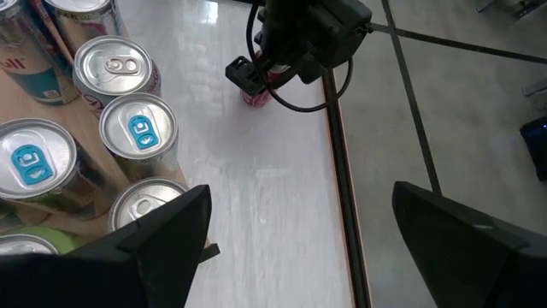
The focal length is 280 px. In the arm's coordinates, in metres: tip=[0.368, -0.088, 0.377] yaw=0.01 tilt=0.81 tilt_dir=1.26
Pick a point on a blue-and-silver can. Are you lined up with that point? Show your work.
Blue-and-silver can: at (35, 64)
Where the gripper would land if lowered vertically: (205, 252)
Gap right in the picture ~ -0.181 m
Gap up in the picture ~ 0.138 m
Picture right, in the arm's axes = (cos(yaw), sin(yaw)) = (cos(0.01), sin(0.01)) = (1.000, 0.010)
Picture up, in the arm's axes = (-sin(yaw), cos(yaw)) = (-0.010, 1.000)
Move = gap right * picture right + gap up * picture up = -0.181 * (1.000, 0.010) + 0.138 * (-0.010, 1.000) = (-0.182, 0.136) m
New position = tip + move = (0.368, -0.088) + (-0.182, 0.136) = (0.186, 0.048) m
Distance to move = sqrt((-0.182)**2 + 0.136**2) = 0.227 m
Lined up (within 0.02 m)? 0.227 >= 0.02, so no
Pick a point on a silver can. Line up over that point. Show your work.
Silver can: at (138, 123)
Where the gripper would land if lowered vertically: (205, 252)
Gap right in the picture ~ -0.081 m
Gap up in the picture ~ 0.070 m
Picture right, in the arm's axes = (cos(yaw), sin(yaw)) = (cos(0.01), sin(0.01)) = (1.000, 0.010)
Picture up, in the arm's axes = (-sin(yaw), cos(yaw)) = (-0.010, 1.000)
Move = gap right * picture right + gap up * picture up = -0.081 * (1.000, 0.010) + 0.070 * (-0.010, 1.000) = (-0.082, 0.069) m
New position = tip + move = (0.368, -0.088) + (-0.082, 0.069) = (0.286, -0.019) m
Distance to move = sqrt((-0.082)**2 + 0.069**2) = 0.107 m
Lined up before the move (within 0.02 m)? 0.107 >= 0.02, so no
